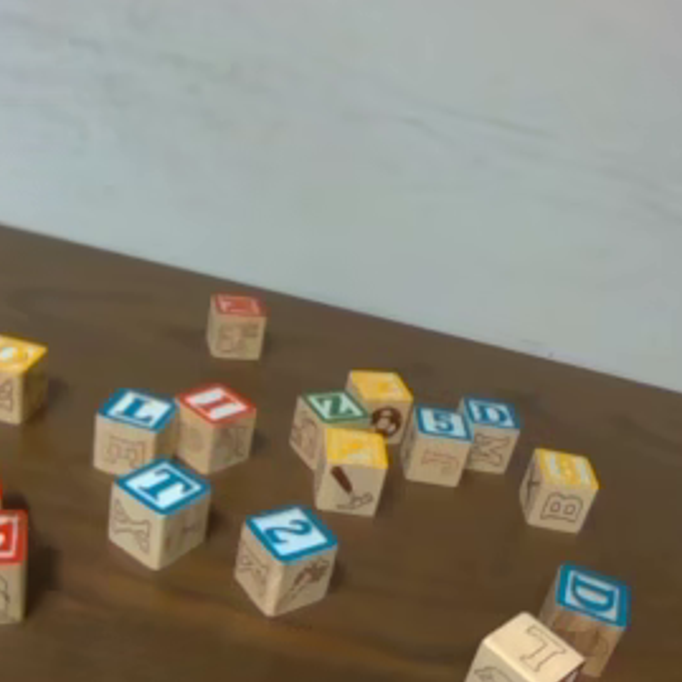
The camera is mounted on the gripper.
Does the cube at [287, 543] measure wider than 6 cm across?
No
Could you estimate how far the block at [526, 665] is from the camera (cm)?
Around 30.7 cm.
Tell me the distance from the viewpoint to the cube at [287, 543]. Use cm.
33.3 cm from the camera.
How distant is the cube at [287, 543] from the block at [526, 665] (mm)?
Roughly 104 mm in a straight line.
